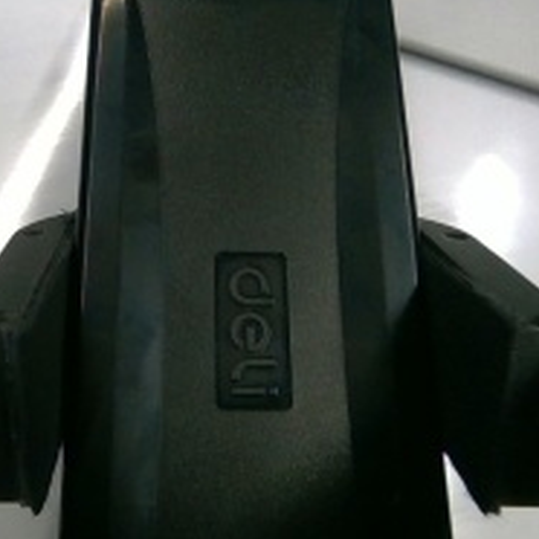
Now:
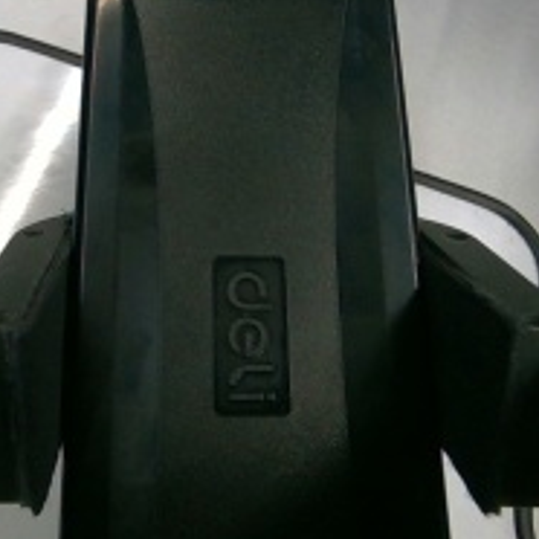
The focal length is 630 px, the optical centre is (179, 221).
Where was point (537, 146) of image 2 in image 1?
out of view
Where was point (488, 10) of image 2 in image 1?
out of view
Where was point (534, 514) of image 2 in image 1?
out of view
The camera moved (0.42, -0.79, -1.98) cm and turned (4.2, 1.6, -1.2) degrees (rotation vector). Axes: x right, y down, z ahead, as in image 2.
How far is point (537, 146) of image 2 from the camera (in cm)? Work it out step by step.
Match in image 1: out of view, so can't triangulate
Depth by eye ≈ 16.3 cm
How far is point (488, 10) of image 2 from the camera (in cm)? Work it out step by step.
Match in image 1: out of view, so can't triangulate
Depth by eye ≈ 18.0 cm
